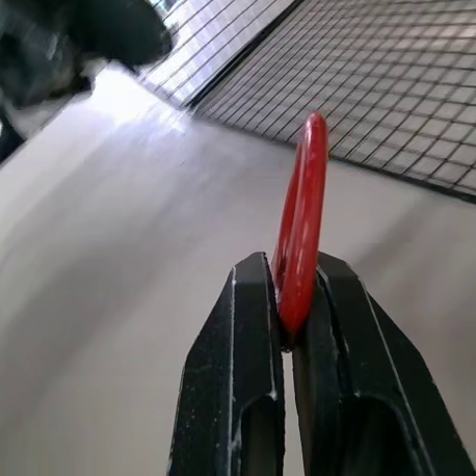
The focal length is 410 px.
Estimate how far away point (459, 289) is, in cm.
14.7
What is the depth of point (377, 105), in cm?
23.4
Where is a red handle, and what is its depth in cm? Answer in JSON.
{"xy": [297, 252], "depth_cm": 6.7}
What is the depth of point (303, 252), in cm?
6.6
